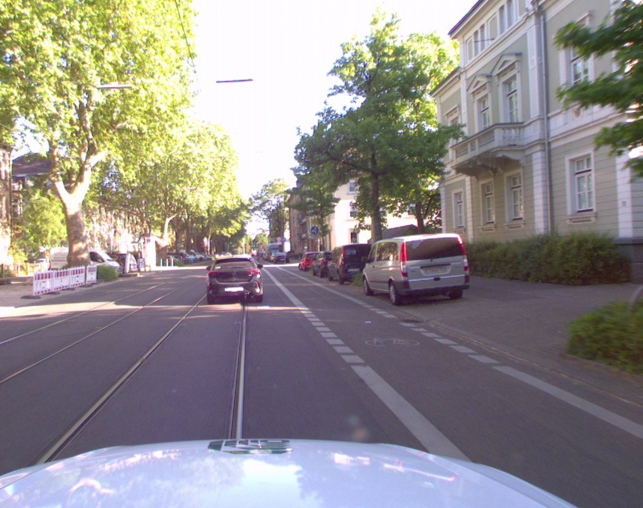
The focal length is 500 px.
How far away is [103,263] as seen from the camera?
33.4m

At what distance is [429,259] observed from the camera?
45.3 feet

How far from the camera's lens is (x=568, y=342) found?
7738 millimetres

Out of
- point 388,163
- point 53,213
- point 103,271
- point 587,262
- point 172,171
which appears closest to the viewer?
point 587,262

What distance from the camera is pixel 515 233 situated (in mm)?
21439

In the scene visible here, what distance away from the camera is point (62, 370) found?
20.7 feet

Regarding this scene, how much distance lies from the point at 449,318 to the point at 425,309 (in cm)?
163

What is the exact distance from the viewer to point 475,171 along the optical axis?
24155mm

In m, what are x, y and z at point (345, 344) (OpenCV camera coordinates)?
(0.32, 1.46, 8.43)

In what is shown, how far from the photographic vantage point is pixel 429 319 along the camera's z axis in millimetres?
11781

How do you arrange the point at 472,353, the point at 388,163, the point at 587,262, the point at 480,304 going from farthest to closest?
the point at 388,163 > the point at 587,262 > the point at 480,304 > the point at 472,353

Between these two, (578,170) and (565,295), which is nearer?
(565,295)

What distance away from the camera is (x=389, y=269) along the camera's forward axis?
580 inches

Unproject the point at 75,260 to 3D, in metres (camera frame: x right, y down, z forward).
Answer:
(-16.04, 0.45, 30.22)

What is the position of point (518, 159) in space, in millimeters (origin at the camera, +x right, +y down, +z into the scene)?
(7359, -3620, 20887)

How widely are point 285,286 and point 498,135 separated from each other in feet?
33.2

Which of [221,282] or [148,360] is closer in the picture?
[148,360]

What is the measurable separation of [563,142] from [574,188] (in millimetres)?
1628

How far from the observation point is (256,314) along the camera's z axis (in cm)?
1198

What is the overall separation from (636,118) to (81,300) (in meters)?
16.6

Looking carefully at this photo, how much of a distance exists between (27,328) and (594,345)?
10441mm

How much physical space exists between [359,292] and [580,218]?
7.45 m
